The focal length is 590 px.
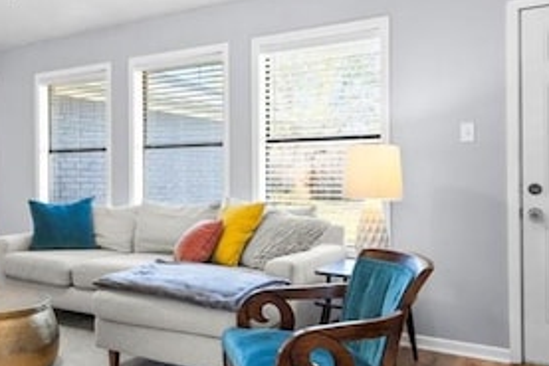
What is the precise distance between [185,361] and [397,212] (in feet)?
6.12

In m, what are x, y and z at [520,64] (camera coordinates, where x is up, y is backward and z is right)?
(0.70, -3.88, 1.37)

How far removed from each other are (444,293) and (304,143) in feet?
4.50

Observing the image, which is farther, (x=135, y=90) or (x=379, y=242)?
(x=135, y=90)

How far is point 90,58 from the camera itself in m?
5.30

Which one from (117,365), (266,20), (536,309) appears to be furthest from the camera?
(266,20)

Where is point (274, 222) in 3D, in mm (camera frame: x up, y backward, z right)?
(-261, -3983, -32)

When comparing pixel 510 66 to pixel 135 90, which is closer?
pixel 510 66

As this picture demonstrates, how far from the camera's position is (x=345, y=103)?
440cm

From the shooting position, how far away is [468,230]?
4.00m

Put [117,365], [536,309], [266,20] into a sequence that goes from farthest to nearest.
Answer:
[266,20], [536,309], [117,365]

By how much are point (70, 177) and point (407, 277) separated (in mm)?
4202

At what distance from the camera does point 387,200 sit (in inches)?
160

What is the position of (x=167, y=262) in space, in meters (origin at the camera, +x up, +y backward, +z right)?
(-0.54, -3.96, -0.74)

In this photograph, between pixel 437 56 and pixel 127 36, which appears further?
pixel 127 36

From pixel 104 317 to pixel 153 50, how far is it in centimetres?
266

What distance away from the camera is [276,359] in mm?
2105

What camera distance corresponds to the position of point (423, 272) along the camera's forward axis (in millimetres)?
2187

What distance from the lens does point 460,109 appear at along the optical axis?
13.1ft

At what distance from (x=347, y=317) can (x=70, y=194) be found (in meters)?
3.82

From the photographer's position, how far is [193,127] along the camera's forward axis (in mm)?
4971

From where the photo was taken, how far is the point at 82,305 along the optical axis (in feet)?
13.1

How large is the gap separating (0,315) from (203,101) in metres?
2.65
